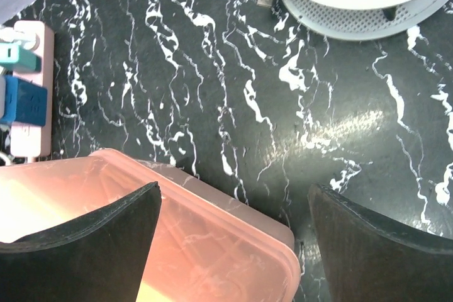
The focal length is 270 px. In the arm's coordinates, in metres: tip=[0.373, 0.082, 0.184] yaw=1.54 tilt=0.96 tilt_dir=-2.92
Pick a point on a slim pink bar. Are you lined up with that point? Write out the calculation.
Slim pink bar: at (30, 136)
Where the gripper would land if lowered vertically: (285, 175)
Gap right in the image ≈ -0.368 m
Gap up in the image ≈ 0.056 m
Image right, in the arm's axes = (cos(yaw), sin(yaw)) = (cos(1.54), sin(1.54)) = (0.031, 1.000)
Image up, in the arm's axes = (-sin(yaw), cos(yaw)) = (-1.000, 0.031)
Move = gap right · image right + gap up · image up = -0.368 · (0.031, 1.000) + 0.056 · (-1.000, 0.031) = (-0.067, -0.366) m
New position = tip + move = (0.373, 0.082) + (-0.067, -0.366) = (0.306, -0.284) m
Distance to move = √((-0.067)² + (-0.366)²) = 0.372 m
Lined up (within 0.02 m)? 0.372 ≥ 0.02, so no
